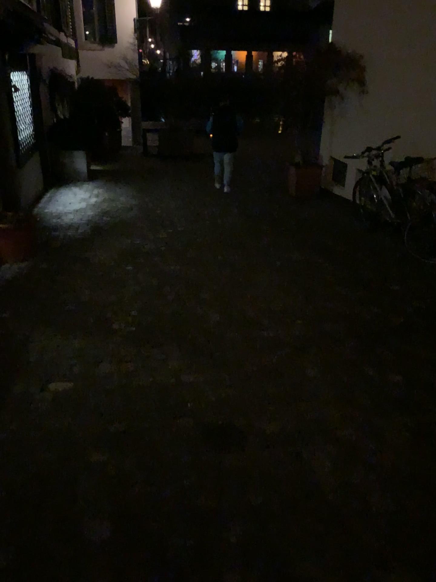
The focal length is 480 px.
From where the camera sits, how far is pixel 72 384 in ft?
8.03

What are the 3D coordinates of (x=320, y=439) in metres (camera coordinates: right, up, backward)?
(0.45, -0.67, -2.09)

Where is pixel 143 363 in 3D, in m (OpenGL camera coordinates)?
(-0.41, -0.44, -2.67)

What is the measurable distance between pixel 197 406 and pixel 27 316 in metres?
1.56

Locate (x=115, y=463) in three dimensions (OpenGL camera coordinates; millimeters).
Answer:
(-398, -704, -1898)

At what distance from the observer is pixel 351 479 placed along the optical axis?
6.12 feet

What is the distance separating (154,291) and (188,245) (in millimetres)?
1347

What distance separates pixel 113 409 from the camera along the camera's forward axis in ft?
7.37

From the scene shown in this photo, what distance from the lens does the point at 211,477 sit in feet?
6.08

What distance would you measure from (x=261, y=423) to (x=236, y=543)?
0.67m

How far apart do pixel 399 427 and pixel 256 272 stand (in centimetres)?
227

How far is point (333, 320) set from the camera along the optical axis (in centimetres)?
335

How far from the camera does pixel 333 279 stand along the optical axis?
13.8 feet

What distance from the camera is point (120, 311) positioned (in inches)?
132

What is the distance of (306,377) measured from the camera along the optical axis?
2592 mm

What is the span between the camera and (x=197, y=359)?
2748 millimetres

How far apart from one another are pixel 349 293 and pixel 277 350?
1270mm
